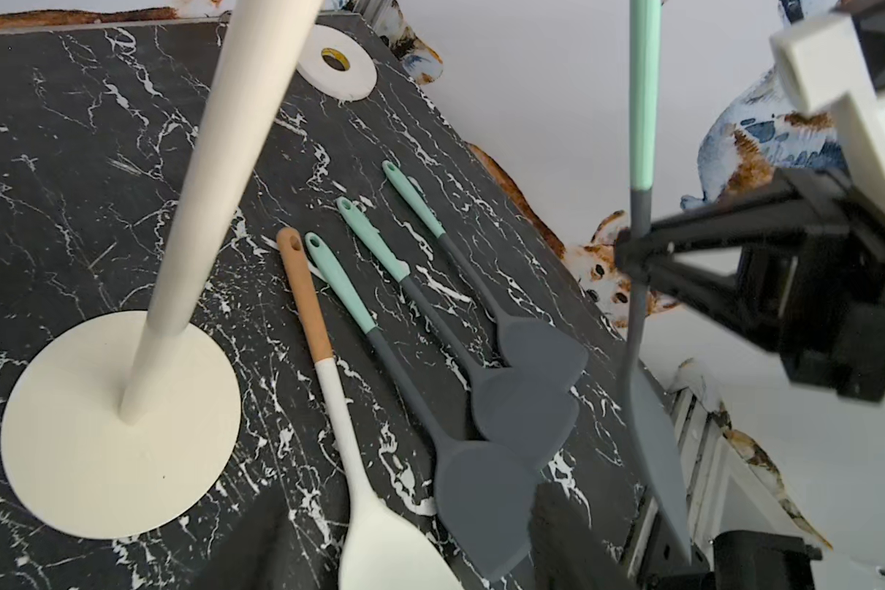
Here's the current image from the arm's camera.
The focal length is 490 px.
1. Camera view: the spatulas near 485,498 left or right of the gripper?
Right!
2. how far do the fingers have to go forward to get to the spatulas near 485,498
The spatulas near 485,498 is 20.7 centimetres ahead.
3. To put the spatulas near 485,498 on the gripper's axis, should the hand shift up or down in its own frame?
It's down in the gripper's frame.
